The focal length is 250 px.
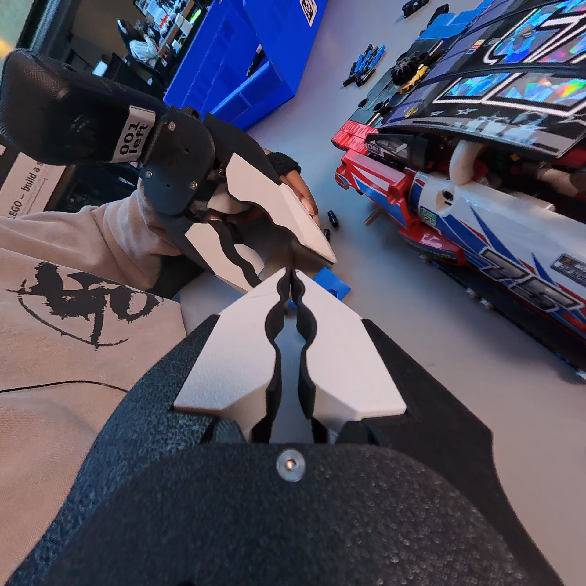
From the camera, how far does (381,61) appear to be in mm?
244

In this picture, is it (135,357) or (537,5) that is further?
(135,357)

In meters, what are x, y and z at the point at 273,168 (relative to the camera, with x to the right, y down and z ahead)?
(-0.015, -0.093, 0.183)

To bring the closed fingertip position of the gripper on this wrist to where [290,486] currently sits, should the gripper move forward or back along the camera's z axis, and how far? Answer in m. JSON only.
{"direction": "back", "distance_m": 0.106}

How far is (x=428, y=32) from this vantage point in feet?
0.481

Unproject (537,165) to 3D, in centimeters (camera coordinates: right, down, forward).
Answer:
(11.1, -5.8, 11.2)

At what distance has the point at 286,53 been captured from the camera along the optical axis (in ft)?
1.029

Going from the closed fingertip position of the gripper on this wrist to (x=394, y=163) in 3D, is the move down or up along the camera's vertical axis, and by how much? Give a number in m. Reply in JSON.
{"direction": "up", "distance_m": 0.053}

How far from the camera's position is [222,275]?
0.635ft

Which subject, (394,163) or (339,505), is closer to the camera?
(339,505)

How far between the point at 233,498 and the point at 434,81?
162 mm

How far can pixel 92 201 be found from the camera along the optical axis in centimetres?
92.6

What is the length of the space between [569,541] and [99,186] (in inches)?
50.83

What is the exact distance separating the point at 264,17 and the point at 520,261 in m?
0.374

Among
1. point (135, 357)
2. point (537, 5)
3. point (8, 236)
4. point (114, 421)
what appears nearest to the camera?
point (114, 421)

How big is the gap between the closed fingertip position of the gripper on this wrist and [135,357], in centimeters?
18.8

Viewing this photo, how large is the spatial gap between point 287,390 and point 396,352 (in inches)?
4.49

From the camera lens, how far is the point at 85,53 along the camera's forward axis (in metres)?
4.310

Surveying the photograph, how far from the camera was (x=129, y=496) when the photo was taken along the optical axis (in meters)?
0.045

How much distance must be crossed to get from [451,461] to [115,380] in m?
0.249

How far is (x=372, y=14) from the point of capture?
0.287 metres

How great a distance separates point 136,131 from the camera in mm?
162

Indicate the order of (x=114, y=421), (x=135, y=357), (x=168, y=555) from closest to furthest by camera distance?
(x=168, y=555), (x=114, y=421), (x=135, y=357)

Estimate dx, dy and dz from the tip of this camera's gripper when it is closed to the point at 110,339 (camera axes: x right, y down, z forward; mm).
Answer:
(-176, 59, 84)

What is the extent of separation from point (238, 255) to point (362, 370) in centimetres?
15.2

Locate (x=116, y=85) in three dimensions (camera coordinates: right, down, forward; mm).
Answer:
(-103, -121, 144)

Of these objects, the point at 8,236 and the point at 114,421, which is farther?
the point at 8,236
